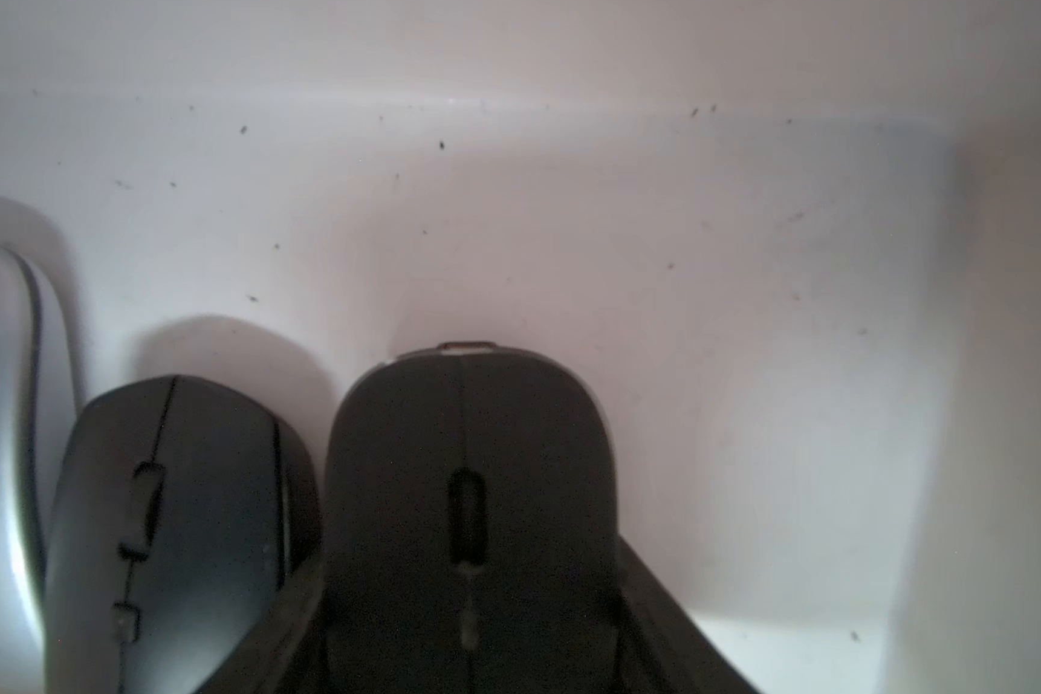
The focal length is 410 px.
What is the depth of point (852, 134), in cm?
8.4
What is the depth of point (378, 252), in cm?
9.6
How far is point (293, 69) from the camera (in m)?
0.089
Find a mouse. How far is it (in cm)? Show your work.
Location: (473, 597)
Edges: (325, 525), (616, 523)
Span in pixels = sqrt((616 - 325)**2 + (525 - 523)**2) = 291 px
True span ~ 5.1 cm
Depth = focal length * true span / span in pixels = 410 * 5.1 / 291 = 7.2 cm
